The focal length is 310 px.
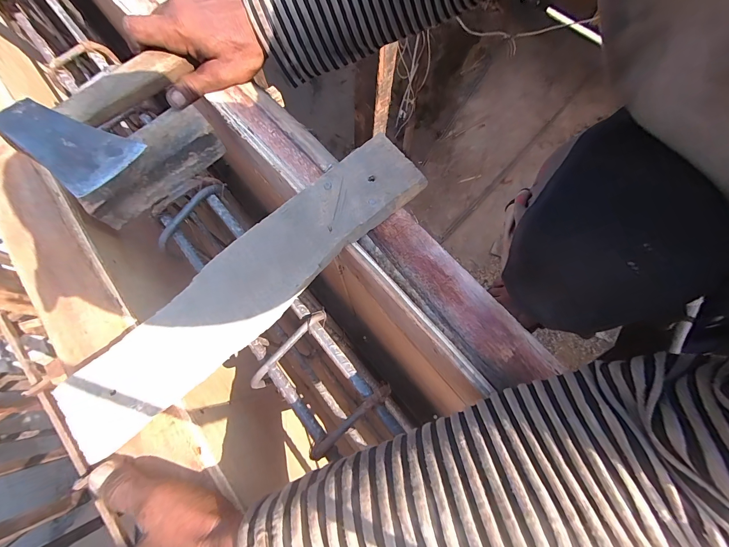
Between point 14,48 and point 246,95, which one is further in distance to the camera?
point 14,48

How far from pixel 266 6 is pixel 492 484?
43.0 cm

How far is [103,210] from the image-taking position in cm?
31.0

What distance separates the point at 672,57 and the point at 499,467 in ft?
0.826

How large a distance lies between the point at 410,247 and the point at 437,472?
17.2 cm

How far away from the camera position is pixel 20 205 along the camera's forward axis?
0.308m

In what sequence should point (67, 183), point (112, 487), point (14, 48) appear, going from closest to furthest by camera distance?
1. point (112, 487)
2. point (67, 183)
3. point (14, 48)

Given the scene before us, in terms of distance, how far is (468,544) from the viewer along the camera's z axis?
0.499ft

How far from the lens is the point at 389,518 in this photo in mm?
166

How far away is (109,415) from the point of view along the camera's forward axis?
23.3cm

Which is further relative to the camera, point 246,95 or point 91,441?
point 246,95

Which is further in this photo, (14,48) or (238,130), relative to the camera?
(14,48)

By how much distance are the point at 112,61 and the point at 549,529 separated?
0.670m

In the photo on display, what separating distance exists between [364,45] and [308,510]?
44.3 cm

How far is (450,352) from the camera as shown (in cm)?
25.0

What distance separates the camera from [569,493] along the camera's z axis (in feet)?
0.503

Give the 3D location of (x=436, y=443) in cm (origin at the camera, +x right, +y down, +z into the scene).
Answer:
(4.5, 10.6, 19.2)

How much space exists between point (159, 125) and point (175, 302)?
0.676 feet

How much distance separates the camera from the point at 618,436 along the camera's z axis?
15.8 cm

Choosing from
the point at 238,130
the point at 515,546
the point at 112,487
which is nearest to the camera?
the point at 515,546

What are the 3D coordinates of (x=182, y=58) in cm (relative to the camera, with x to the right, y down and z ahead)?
(-18.2, -21.6, 31.0)

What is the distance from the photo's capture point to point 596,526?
0.145 m

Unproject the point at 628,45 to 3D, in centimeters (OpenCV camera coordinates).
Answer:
(17.9, -15.4, 20.8)
